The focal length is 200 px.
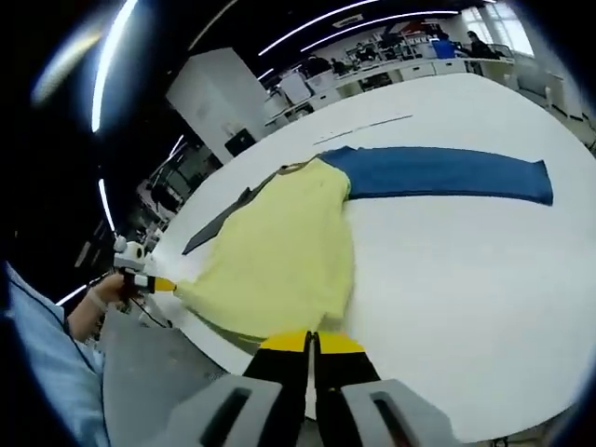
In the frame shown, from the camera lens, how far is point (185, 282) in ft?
1.140

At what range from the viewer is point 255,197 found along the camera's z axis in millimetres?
459

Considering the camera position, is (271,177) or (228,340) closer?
(228,340)

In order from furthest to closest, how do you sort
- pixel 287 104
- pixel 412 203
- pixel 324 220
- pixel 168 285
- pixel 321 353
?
1. pixel 287 104
2. pixel 168 285
3. pixel 324 220
4. pixel 412 203
5. pixel 321 353

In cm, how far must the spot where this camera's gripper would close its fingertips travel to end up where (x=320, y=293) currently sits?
6.0

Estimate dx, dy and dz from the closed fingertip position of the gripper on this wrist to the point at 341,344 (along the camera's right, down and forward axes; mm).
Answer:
(6, 0, -37)

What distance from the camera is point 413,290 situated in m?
0.149

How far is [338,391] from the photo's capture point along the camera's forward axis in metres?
0.055

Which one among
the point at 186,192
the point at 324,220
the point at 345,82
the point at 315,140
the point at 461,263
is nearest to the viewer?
the point at 461,263

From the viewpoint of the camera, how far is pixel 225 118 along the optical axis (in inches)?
89.34

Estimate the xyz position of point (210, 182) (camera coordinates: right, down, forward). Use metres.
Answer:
(-0.684, -0.389, 1.219)

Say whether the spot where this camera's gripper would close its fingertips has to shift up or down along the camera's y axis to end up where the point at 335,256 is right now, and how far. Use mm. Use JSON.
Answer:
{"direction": "up", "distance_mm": 35}

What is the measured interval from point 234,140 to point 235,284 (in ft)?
8.849

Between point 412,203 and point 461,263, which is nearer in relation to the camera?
point 461,263

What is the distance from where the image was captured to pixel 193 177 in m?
4.579

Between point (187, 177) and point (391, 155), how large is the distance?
18.939 ft

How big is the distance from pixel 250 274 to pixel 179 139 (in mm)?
5654

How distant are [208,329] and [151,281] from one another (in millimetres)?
170

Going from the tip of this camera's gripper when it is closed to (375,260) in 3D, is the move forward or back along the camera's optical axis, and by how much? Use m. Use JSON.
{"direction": "forward", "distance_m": 0.062}

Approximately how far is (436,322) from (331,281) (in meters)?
0.109

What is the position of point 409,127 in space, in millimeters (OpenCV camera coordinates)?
(214, -237, 329)

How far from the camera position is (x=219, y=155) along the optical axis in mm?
2821

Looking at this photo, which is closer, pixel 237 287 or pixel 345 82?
pixel 237 287

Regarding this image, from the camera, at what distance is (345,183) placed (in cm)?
27.6

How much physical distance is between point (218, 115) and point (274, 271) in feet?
9.840

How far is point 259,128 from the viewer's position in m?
2.474

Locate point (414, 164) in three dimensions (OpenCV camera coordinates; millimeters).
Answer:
(155, -108, 242)
